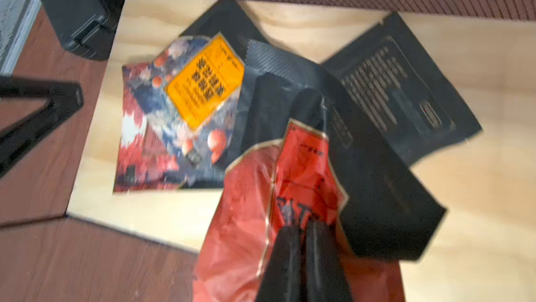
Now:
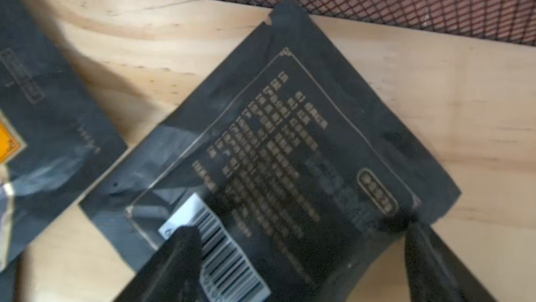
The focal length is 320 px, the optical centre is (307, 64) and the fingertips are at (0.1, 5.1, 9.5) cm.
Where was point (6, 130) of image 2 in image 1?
[244, 68]
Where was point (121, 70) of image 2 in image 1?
[290, 43]
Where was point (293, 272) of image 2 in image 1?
[383, 140]
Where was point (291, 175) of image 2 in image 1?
[384, 98]
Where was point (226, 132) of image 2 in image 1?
[352, 73]
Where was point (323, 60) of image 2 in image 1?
[406, 41]
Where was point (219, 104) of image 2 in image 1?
[349, 60]
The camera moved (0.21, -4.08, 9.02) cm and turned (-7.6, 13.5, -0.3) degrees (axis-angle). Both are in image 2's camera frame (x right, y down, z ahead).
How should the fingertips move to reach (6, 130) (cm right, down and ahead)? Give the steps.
Same point in image 1: (244, 68)
Lens distortion: small
Corrected for the turn = (244, 68) rotated by (7.6, -13.5, 0.3) degrees = (159, 23)
Shift in x = 159 − 6 = 153 px
Pixels from centre = 159 − 307 = -148 px
Depth = (focal length × move right − pixels from centre × move ahead) / shift = (320 × 0.21 − (-148) × 9.02) / 153 = (67.2 − (-1334.96)) / 153 = 1402.16 / 153 = 9.2 cm
Right of the camera = (x − centre x) × depth / focal length = (6 − 307) × 9.2 / 320 = -8.7 cm
Down from the camera = (y − centre y) × depth / focal length = (130 − 64) × 9.2 / 320 = 1.9 cm
Offset = (right, down, depth) − fingertips = (-8.7, 1.9, 9.2) − (0.1, 5.1, 9.5) = (-8.8, -3.2, -0.3) cm
Between the fingers? no
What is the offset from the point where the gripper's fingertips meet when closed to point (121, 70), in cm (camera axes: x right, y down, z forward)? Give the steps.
Same point in image 1: (290, 43)
Lens distortion: small
Corrected for the turn = (290, 43) rotated by (7.6, -13.5, 0.3) degrees = (211, -3)
Shift in x = 211 − 121 = 90 px
Pixels from centre = 211 − 307 = -96 px
Depth = (focal length × move right − pixels from centre × move ahead) / shift = (320 × 0.21 − (-96) × 9.02) / 90 = (67.2 − (-865.92)) / 90 = 933.12 / 90 = 10.4 cm
Right of the camera = (x − centre x) × depth / focal length = (121 − 307) × 10.4 / 320 = -6.0 cm
Down from the camera = (y − centre y) × depth / focal length = (70 − 64) × 10.4 / 320 = 0.2 cm
Offset = (right, down, depth) − fingertips = (-6.0, 0.2, 10.4) − (0.1, 5.1, 9.5) = (-6.1, -4.9, 0.9) cm
Between the fingers? no
